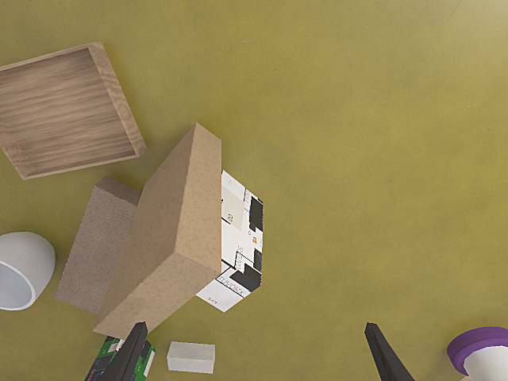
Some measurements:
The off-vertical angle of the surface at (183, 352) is 0 degrees.
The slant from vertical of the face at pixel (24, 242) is 14 degrees.
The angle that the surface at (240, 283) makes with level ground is 0 degrees.
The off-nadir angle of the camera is 30 degrees.
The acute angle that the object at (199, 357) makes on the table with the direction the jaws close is 4 degrees.
